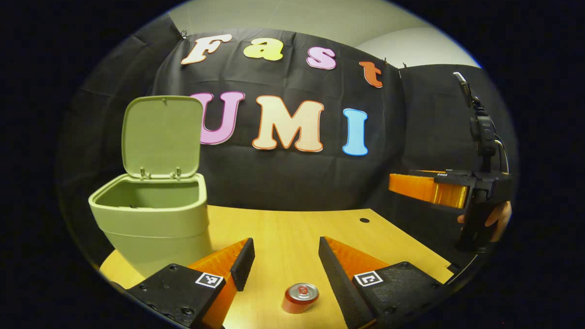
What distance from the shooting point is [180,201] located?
0.955ft

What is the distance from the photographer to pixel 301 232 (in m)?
0.53

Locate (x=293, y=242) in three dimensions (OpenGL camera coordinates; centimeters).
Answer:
(0.7, -29.9, -46.2)

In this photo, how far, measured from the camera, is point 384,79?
0.76m

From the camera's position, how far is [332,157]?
0.77 metres

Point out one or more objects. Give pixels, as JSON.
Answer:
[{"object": "pale green bin", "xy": [150, 222]}, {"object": "red pop can", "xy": [300, 298]}]

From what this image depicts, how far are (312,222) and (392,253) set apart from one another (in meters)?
0.37

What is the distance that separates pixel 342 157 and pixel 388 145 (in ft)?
0.96

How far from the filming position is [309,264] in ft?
1.15

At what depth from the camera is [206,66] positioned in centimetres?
58.7

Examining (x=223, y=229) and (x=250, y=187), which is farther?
(x=250, y=187)

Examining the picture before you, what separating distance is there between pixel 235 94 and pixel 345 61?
0.71 m

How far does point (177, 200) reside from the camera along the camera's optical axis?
28.7cm

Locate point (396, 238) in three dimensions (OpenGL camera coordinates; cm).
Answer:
(44.2, -34.3, -46.9)

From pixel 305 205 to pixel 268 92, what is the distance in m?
0.69

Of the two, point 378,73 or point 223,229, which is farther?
point 378,73

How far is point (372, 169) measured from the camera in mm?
768

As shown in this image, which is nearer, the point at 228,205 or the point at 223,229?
the point at 223,229
